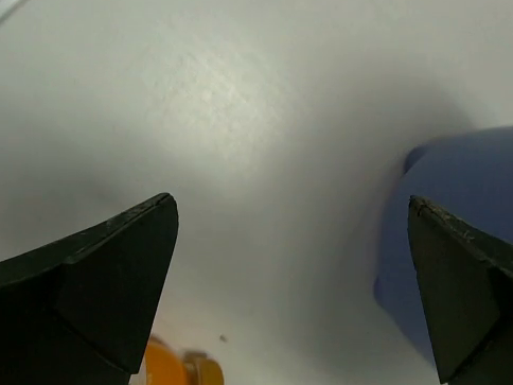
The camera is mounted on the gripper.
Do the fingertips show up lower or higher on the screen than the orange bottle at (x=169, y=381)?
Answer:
higher
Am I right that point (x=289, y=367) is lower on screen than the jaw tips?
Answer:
yes
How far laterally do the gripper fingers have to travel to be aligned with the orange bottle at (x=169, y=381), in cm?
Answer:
left: 7.7
